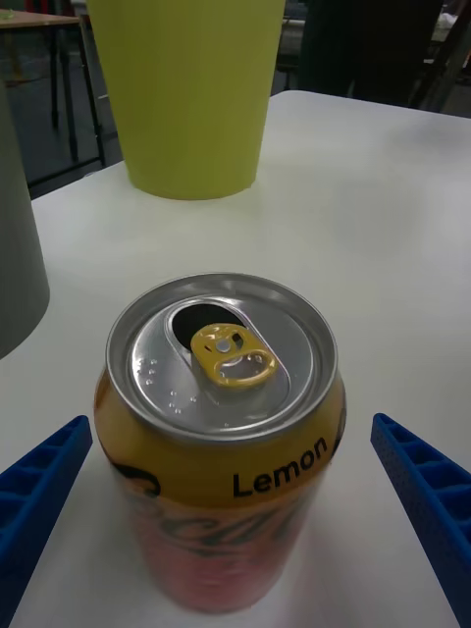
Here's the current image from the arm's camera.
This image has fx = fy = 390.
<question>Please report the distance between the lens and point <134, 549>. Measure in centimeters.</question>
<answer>16.7 centimeters</answer>
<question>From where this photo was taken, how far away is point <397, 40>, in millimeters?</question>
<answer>1512 millimeters</answer>
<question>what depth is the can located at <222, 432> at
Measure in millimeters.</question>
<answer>77 millimeters</answer>
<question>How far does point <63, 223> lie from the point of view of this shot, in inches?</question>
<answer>15.0 inches</answer>
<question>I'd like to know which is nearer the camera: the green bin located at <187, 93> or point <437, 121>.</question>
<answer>the green bin located at <187, 93></answer>
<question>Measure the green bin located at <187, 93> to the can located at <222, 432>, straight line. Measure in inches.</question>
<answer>14.0 inches</answer>
